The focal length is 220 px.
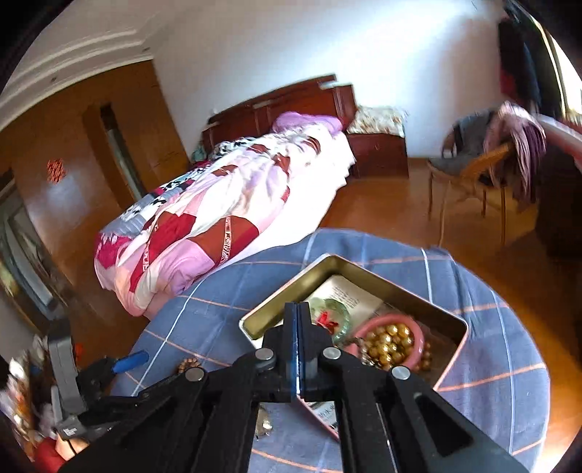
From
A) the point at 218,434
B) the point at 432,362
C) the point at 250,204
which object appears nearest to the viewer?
the point at 218,434

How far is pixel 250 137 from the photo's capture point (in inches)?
81.63

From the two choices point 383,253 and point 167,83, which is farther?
point 167,83

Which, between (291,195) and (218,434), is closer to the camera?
(218,434)

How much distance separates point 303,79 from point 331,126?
79.1 centimetres

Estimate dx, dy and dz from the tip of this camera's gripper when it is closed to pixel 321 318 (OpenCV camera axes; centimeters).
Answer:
(3.0, 4.0, 11.6)

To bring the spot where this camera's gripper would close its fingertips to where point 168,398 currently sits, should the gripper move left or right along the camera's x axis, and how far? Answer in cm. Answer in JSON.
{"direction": "left", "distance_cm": 4.1}

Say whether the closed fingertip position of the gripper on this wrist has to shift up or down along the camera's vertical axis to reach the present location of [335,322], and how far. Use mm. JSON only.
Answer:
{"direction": "down", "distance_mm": 43}

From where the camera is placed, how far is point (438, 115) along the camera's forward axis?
149.7 centimetres

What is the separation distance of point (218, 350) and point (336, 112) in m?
2.099

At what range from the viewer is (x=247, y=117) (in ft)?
7.172

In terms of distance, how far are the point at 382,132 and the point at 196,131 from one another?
8.540 feet

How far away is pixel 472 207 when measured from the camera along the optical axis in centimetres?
116.5

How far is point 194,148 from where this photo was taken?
117.28 inches

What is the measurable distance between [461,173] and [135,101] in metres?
3.767

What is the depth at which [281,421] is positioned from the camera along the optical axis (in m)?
0.175

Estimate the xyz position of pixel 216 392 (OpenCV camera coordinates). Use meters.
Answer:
(-0.025, 0.047, 0.060)

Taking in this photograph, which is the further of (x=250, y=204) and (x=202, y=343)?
(x=250, y=204)

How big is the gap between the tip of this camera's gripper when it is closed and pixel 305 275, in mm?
149

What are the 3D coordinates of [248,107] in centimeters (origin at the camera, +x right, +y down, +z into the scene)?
(-51.1, -162.2, 213.2)

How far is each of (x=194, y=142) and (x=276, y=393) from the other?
3646 millimetres

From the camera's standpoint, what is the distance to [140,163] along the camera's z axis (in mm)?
2382

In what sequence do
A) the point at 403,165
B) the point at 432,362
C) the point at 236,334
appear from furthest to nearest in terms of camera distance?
the point at 403,165 → the point at 236,334 → the point at 432,362

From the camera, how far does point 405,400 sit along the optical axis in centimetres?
4.9

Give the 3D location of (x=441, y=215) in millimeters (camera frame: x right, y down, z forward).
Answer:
(720, -170, 913)

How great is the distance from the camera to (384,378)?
63 millimetres

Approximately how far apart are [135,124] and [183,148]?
0.961m
